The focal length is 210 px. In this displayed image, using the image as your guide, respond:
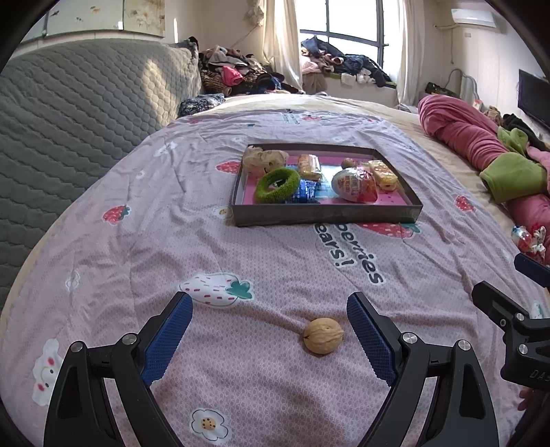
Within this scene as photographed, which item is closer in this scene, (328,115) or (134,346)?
(134,346)

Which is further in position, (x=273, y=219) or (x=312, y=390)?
(x=273, y=219)

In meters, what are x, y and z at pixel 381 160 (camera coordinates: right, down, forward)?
(0.250, -0.170, 0.414)

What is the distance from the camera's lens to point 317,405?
0.403 feet

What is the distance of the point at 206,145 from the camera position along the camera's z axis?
1.707 ft

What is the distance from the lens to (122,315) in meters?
0.18

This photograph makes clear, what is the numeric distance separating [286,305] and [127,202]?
0.35 m

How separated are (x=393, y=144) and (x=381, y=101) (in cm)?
257.1

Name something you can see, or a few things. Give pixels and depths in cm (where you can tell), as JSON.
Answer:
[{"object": "dark shallow tray", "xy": [326, 215], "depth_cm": 29.2}, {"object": "wrapped toy egg", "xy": [355, 186], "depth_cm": 30.1}, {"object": "green hair ring", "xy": [278, 185]}, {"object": "walnut", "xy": [323, 335], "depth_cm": 16.1}, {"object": "grey quilted headboard", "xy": [68, 123]}]

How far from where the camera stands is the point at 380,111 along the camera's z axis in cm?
103.2

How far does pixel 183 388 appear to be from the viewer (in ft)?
0.44

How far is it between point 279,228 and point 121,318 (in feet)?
0.78

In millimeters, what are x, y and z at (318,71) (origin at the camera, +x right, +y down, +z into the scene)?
(582, -2021, 1993)

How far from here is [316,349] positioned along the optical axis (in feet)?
0.53

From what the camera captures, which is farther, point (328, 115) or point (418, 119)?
point (418, 119)

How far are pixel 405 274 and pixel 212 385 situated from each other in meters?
0.23

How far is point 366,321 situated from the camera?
0.293 feet

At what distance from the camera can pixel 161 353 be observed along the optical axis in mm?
73
